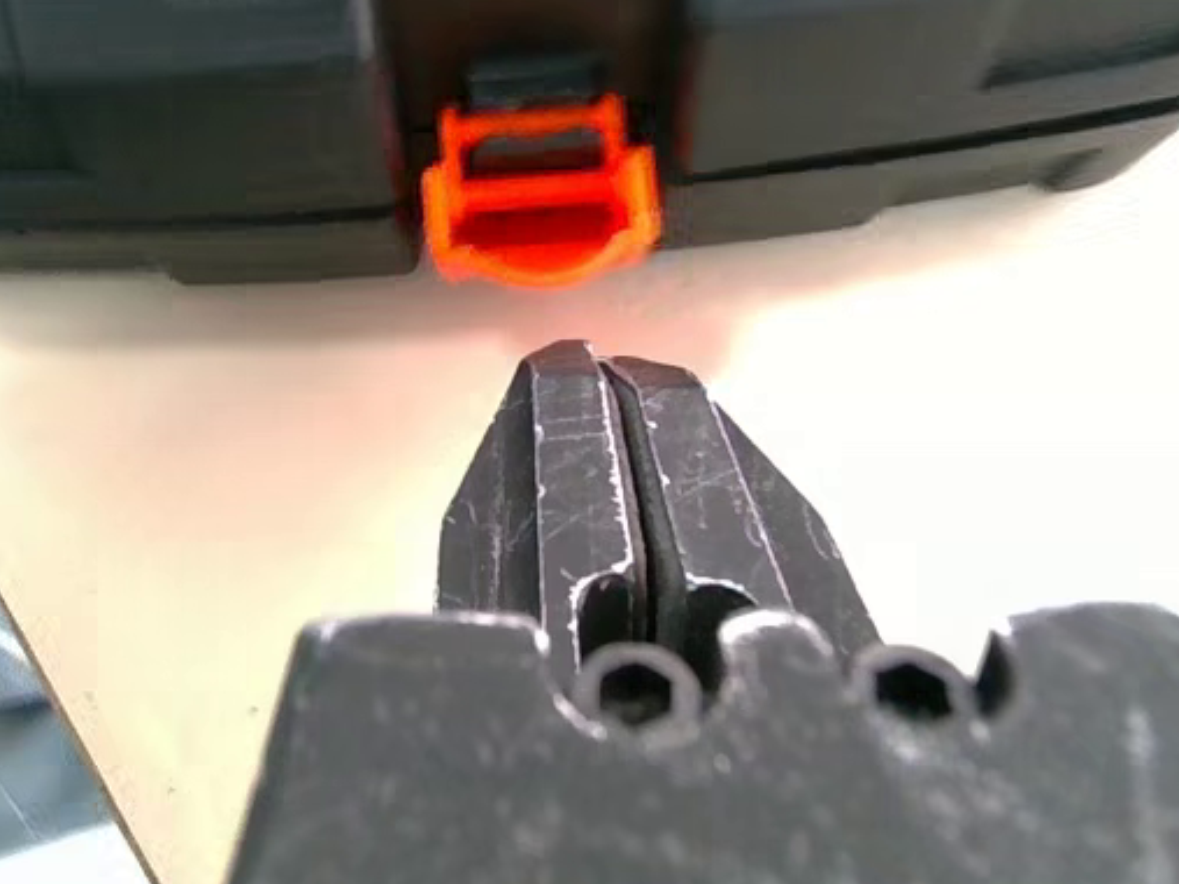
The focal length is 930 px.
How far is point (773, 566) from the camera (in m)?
0.06
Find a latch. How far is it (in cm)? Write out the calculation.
Pixel: (533, 198)
Opposite edges: (531, 111), (549, 284)
Apparent size = √((549 - 531)² + (284 - 111)²) = 174 px
Real size ≈ 2.1 cm
Distance from the camera = focal length × real size / apparent size = 930 × 2.1 / 174 = 11.2 cm
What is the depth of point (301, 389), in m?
0.14
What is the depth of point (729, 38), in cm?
10.2
